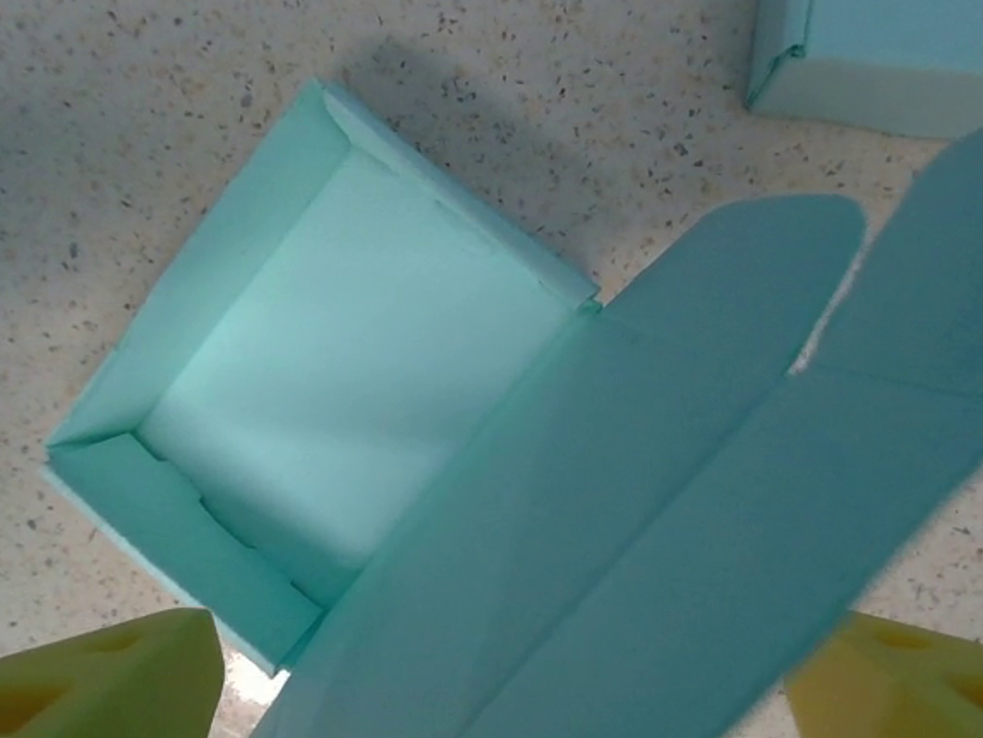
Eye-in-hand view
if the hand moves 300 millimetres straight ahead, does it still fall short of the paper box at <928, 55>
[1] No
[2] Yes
[1]
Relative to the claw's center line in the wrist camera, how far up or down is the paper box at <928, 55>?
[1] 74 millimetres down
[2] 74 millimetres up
[2]
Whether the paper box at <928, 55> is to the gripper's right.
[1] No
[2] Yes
[2]
